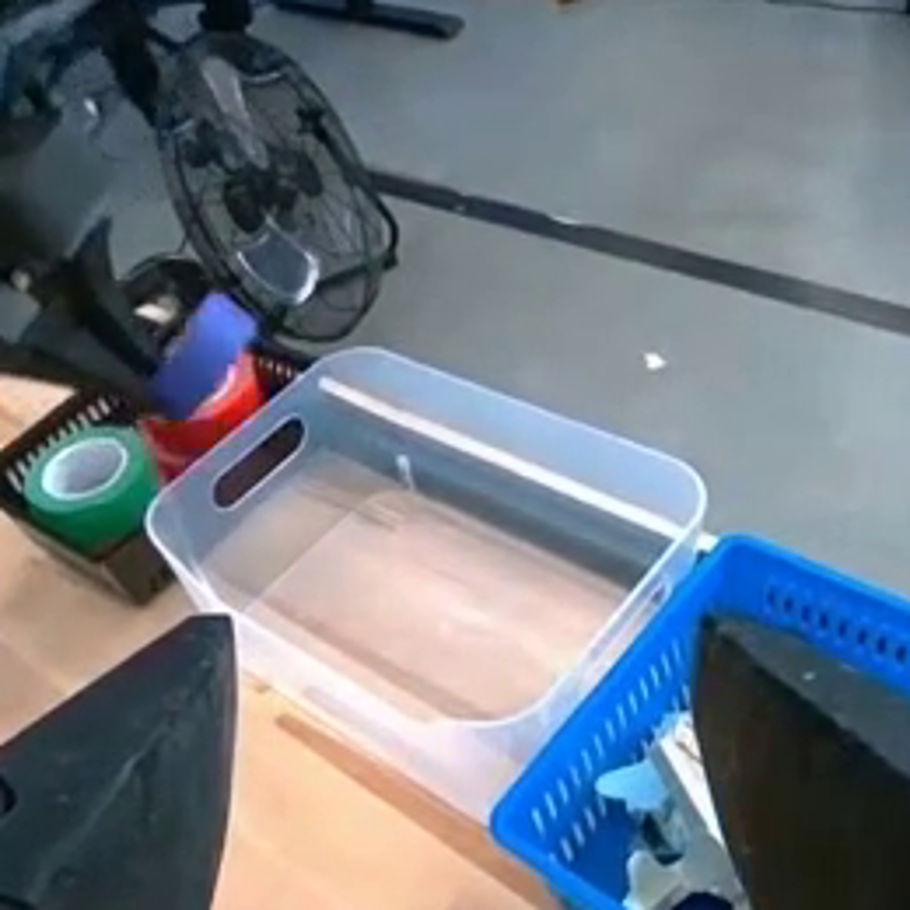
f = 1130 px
Give the horizontal direction the green roll at x=92, y=477 has to move in to be centred in the image.
[A] left
[B] right
[B] right
Measured from the camera's view, what's the offset of the blue tape roll at x=208, y=344 from the green roll at x=92, y=477 in left/right, up/down and forward/back?
[A] left: 6.0 centimetres, up: 6.2 centimetres and back: 2.4 centimetres
[B] right: 6.0 centimetres, down: 6.2 centimetres and back: 2.4 centimetres
[C] right: 6.0 centimetres, up: 6.2 centimetres and back: 2.4 centimetres
[D] left: 6.0 centimetres, down: 6.2 centimetres and back: 2.4 centimetres
[C] right: 6.0 centimetres, up: 6.2 centimetres and back: 2.4 centimetres
Is the green roll at x=92, y=477 thinner than 2.7 centimetres in width?
[A] Yes
[B] No
[B] No
